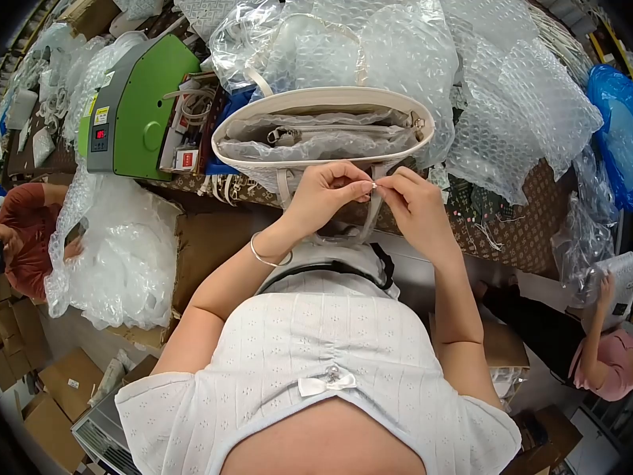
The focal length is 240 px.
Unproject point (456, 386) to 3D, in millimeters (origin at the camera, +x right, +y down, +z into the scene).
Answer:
(175, 183, 223)

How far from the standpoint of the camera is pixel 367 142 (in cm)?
36.2

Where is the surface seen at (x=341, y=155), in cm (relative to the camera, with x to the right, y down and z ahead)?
(4.2, -14.1, 39.9)

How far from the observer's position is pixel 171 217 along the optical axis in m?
0.810

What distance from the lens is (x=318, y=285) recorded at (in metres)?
0.339

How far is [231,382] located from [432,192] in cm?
27.8

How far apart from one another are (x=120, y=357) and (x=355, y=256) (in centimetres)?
253.6

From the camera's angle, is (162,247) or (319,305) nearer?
(319,305)

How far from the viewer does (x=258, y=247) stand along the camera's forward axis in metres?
0.307

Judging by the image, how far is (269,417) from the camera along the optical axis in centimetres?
14.1

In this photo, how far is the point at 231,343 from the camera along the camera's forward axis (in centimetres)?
21.6

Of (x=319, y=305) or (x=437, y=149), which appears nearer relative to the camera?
(x=319, y=305)

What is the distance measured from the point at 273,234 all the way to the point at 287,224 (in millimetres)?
24

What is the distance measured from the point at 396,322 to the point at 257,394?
0.519 ft

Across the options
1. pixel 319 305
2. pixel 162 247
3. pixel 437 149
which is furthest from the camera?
pixel 162 247

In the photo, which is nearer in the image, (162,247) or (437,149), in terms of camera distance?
(437,149)

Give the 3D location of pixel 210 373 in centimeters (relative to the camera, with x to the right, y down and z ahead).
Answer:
(-9.5, 12.0, 17.7)

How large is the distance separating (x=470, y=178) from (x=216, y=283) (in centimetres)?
59.1

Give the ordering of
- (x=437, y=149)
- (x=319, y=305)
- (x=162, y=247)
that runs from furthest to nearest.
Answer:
(x=162, y=247)
(x=437, y=149)
(x=319, y=305)

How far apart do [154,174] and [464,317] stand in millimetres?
744

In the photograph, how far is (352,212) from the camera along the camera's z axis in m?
0.586

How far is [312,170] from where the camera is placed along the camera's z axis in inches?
11.10

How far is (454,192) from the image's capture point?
0.577 m
